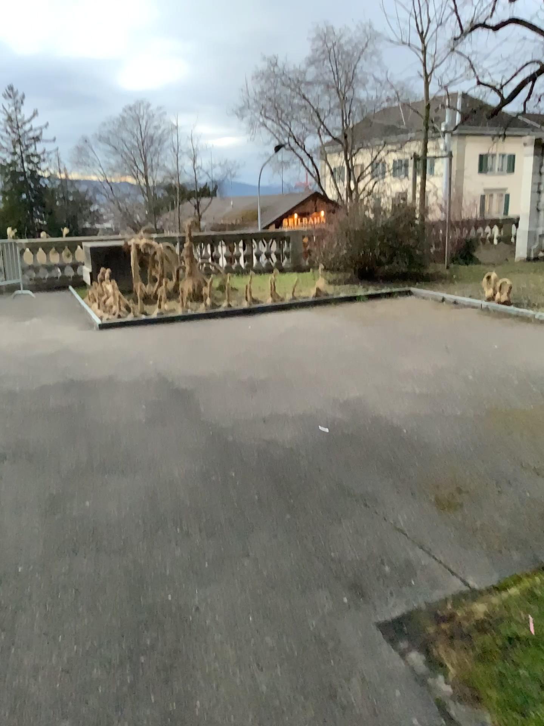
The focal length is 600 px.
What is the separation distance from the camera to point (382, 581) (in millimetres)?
2457

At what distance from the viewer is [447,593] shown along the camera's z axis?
7.79 feet

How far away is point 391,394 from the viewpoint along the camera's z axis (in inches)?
193

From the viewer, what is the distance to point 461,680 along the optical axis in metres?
1.93

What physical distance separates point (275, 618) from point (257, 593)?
17cm

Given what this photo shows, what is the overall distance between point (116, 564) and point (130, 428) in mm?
1739

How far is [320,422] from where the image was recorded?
14.1 feet

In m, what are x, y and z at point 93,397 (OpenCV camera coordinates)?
(-1.47, 0.35, 4.99)

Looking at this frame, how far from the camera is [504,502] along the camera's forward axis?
3049mm

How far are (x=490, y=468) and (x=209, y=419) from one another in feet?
6.46

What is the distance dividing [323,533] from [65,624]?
118 cm

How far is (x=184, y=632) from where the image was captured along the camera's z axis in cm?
217

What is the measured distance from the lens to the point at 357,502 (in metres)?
3.11

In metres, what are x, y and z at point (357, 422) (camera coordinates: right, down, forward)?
(0.61, 0.48, 4.27)

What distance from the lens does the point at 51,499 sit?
321 centimetres

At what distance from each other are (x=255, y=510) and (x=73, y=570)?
0.91m

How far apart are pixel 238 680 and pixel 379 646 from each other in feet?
1.68

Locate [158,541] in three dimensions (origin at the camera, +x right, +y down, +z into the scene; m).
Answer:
(-0.52, 0.86, 2.77)
